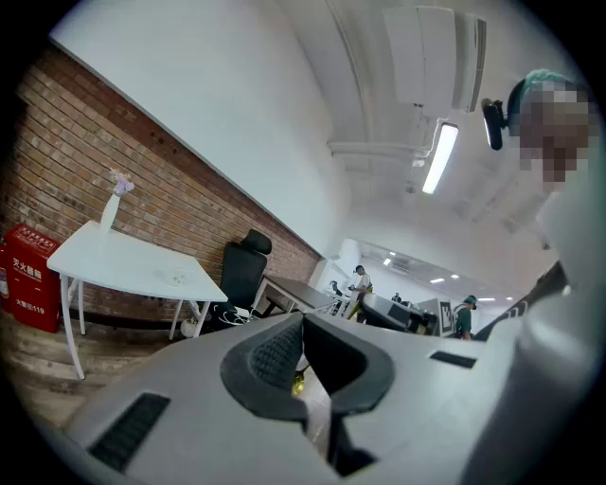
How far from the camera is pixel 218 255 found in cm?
122.7

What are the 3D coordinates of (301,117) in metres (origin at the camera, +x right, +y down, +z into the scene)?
(-0.017, -1.382, 1.288)

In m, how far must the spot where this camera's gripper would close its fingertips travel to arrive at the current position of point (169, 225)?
1.21

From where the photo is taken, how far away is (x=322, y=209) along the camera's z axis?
2.37m

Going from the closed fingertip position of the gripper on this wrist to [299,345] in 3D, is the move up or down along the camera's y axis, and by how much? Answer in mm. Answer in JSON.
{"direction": "down", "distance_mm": 25}

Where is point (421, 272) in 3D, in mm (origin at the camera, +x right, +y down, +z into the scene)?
(4216, 1060, 4178)

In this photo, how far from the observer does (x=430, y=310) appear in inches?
6.94

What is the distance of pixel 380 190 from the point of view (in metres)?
2.91

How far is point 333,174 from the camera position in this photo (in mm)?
2320

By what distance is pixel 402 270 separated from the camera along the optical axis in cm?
466.8

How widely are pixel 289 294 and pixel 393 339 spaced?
171.8cm

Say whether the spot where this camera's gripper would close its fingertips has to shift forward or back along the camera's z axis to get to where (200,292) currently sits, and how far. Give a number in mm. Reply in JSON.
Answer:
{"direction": "forward", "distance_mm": 516}

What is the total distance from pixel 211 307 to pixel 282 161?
1481 mm

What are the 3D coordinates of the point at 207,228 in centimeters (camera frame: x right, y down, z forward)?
(-80.2, -11.7, 107.4)

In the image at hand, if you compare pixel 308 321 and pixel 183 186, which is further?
pixel 183 186

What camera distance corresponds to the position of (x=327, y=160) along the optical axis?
2.01m

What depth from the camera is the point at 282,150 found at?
1273 mm

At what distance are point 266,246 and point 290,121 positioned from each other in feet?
4.33

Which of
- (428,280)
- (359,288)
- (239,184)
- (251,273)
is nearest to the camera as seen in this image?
(239,184)

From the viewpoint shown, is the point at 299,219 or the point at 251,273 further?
the point at 299,219

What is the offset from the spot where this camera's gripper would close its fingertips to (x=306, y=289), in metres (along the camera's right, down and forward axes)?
(0.045, 0.719, 2.176)

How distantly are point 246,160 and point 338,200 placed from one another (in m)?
2.17

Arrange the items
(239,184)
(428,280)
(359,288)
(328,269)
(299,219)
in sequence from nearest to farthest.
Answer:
(239,184)
(299,219)
(359,288)
(328,269)
(428,280)

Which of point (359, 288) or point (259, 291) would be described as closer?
point (259, 291)

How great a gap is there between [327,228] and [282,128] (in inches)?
76.02

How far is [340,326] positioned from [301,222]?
1.92 metres

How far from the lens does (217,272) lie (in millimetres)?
1266
